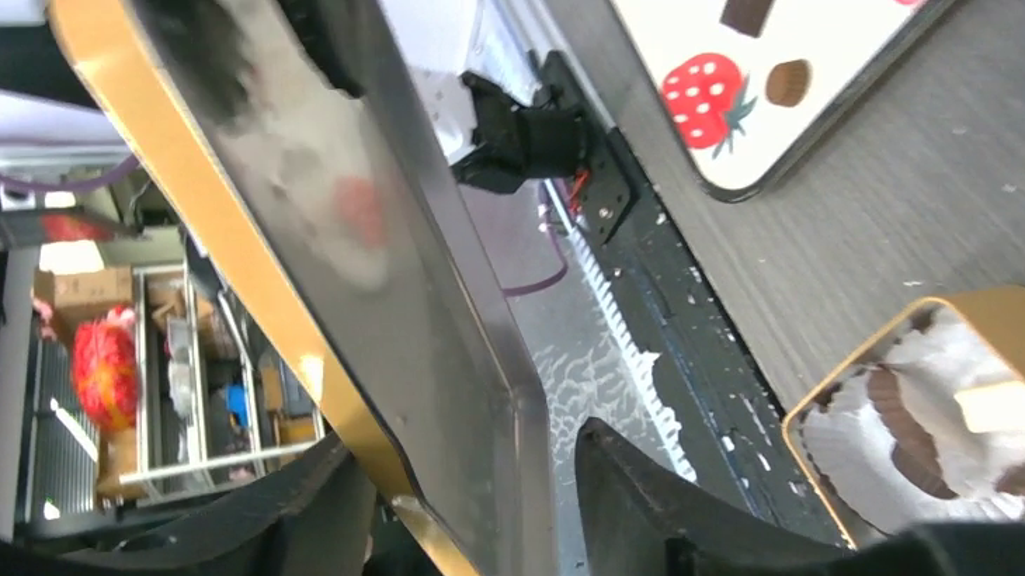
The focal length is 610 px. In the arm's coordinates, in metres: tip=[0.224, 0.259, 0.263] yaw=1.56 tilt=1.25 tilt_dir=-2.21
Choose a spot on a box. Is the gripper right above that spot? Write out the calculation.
Box: pixel (1017, 325)
Where the gripper would land: (1015, 328)
Offset right in the image ≈ -0.003 m
Offset up in the image ≈ -0.001 m
Image right, in the arm's axes = (cos(yaw), sin(yaw)) = (cos(1.56), sin(1.56)) = (0.011, 1.000)
Image up, in the arm's axes = (-sin(yaw), cos(yaw)) = (-1.000, 0.011)
Move = offset right × image right + offset up × image up = -0.003 × (0.011, 1.000) + (-0.001) × (-1.000, 0.011) = (0.001, -0.003) m
New position = tip + move = (0.224, 0.259) + (0.001, -0.003) = (0.225, 0.256) m
Distance to move = √(0.001² + (-0.003)²) = 0.003 m
Lined up (within 0.02 m)? 0.003 < 0.02, so yes
